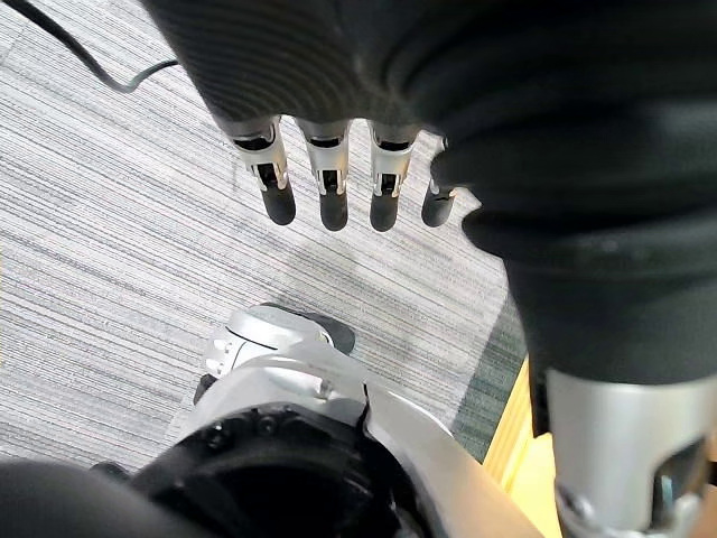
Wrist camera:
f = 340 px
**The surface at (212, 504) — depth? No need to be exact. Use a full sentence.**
Along the camera's viewing axis, the surface at (212, 504) is 9 cm out.

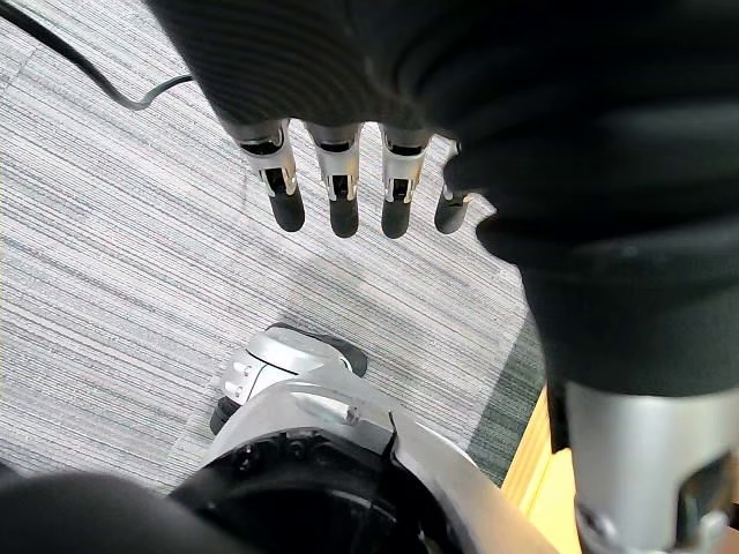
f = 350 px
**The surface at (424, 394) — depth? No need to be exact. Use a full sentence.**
Along the camera's viewing axis, the surface at (424, 394) is 62 cm out.

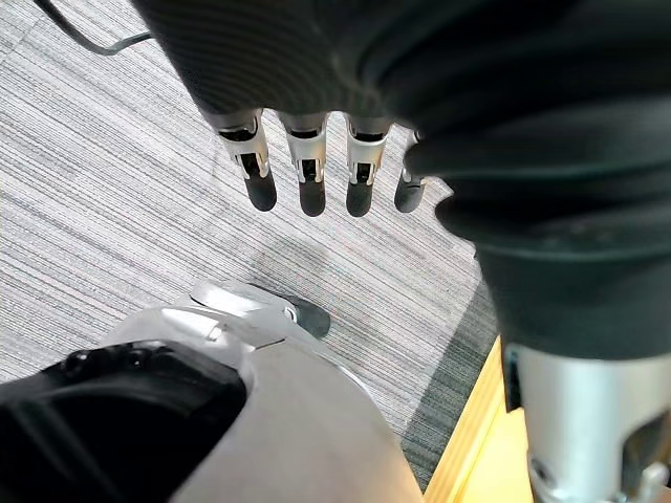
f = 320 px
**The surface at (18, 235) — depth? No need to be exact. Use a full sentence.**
Along the camera's viewing axis, the surface at (18, 235) is 47 cm out.

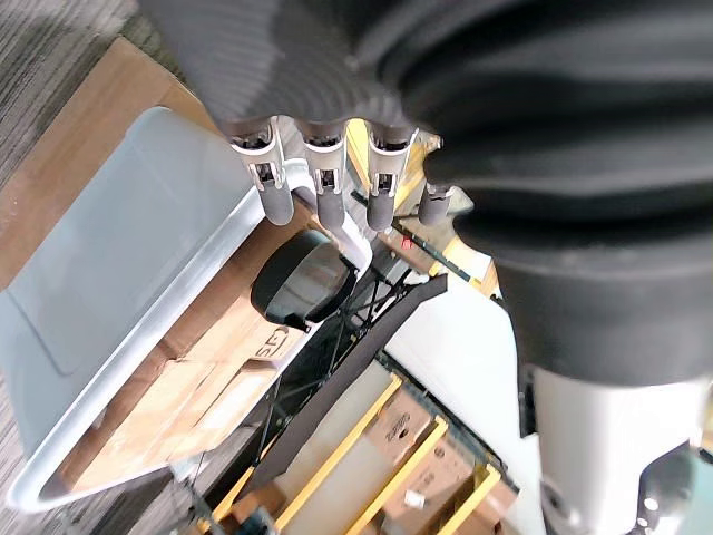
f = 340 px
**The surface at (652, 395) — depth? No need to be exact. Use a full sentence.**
Along the camera's viewing axis, the surface at (652, 395) is 6 cm out.

